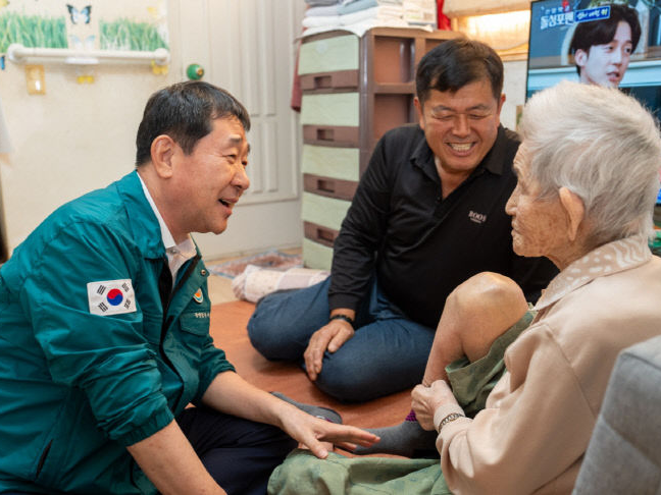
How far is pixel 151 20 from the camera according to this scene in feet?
10.8

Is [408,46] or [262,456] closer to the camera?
[262,456]

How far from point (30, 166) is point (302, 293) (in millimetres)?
1819

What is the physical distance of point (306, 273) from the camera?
282 cm

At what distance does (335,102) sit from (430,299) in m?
1.41

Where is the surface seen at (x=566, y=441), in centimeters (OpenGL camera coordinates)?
(31, -26, -81)

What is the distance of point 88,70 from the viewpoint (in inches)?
126

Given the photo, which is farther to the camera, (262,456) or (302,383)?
(302,383)

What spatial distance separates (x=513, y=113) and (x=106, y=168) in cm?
216

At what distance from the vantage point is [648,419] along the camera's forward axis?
0.51 meters

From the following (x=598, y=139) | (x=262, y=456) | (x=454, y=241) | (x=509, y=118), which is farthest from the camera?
(x=509, y=118)

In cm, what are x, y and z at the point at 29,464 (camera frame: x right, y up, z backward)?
(-51, -37, -101)

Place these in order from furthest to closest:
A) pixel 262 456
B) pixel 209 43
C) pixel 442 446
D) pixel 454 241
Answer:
pixel 209 43
pixel 454 241
pixel 262 456
pixel 442 446

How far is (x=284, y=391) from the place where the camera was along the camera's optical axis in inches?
79.7

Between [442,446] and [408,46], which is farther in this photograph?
[408,46]

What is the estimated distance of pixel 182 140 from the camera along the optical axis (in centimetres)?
112

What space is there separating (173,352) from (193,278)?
150 mm

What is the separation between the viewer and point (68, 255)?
37.8 inches

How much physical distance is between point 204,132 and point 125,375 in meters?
0.46

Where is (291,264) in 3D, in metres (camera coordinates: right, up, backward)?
(-0.23, -0.10, -3.62)

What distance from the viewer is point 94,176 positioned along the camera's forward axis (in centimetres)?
333

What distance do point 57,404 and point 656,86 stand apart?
188cm

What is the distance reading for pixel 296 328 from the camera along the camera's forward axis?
82.5 inches
